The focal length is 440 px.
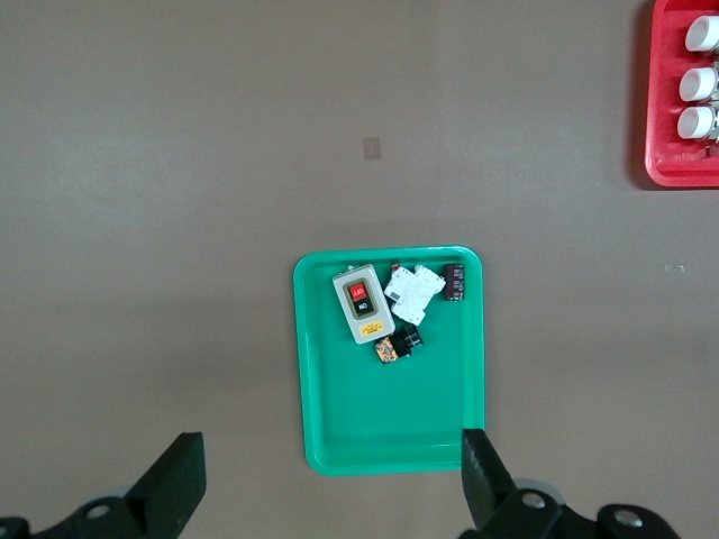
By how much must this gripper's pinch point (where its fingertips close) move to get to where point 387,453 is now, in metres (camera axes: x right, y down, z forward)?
(0.046, 0.206, 0.488)

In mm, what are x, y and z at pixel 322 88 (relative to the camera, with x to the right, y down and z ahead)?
(-55, -257, 598)

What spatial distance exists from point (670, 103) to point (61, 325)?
3.046 ft

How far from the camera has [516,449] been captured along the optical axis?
2.184 feet

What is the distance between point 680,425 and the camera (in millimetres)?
662

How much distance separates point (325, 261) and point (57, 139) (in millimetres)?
412

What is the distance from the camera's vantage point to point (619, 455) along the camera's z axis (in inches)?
26.29

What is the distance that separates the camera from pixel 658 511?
2.230 feet

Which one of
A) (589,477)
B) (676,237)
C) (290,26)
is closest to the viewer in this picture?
(290,26)

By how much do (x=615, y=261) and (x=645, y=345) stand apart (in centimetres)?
13.8

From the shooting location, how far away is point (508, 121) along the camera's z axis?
605 mm

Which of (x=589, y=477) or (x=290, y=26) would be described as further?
(x=589, y=477)

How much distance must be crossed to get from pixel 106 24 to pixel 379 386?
0.633m

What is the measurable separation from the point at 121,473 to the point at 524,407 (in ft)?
2.056

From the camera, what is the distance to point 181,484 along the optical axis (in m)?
0.130

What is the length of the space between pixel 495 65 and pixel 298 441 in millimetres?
616

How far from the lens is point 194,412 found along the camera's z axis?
65.6 cm

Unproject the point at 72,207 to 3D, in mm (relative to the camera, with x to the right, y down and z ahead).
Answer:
(-415, -96, 617)

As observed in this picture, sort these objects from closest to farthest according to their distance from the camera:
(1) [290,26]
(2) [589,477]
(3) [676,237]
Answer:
(1) [290,26], (3) [676,237], (2) [589,477]

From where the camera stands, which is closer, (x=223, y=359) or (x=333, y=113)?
(x=333, y=113)

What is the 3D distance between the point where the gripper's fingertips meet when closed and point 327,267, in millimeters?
465

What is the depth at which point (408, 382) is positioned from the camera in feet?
2.126

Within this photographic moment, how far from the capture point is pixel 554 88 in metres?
0.600

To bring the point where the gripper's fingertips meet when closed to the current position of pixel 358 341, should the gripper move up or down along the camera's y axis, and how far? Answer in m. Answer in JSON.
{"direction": "down", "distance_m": 0.029}

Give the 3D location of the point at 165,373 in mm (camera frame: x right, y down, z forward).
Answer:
(-295, 148, 648)

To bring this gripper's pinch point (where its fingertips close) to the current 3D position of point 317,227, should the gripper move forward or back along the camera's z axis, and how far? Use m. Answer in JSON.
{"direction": "forward", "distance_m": 0.458}
